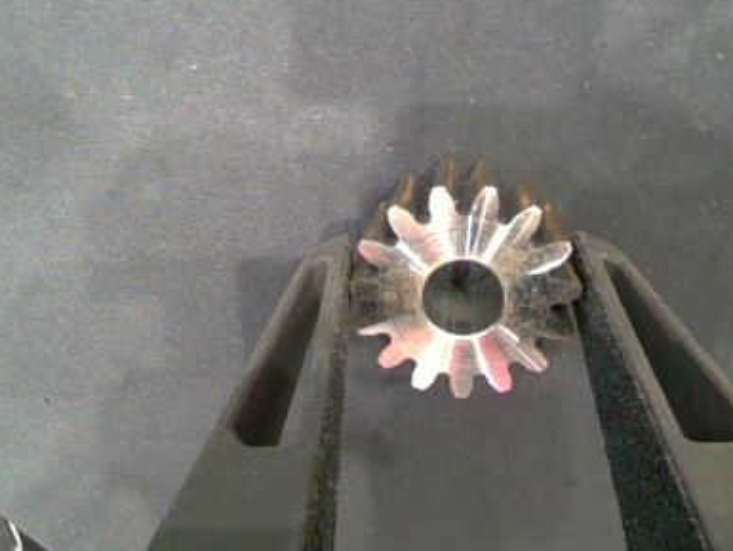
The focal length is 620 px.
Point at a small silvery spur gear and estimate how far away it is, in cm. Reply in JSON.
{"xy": [463, 286], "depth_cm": 11.7}
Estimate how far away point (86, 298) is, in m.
0.149
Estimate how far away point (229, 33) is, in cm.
12.1
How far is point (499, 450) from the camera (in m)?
0.155
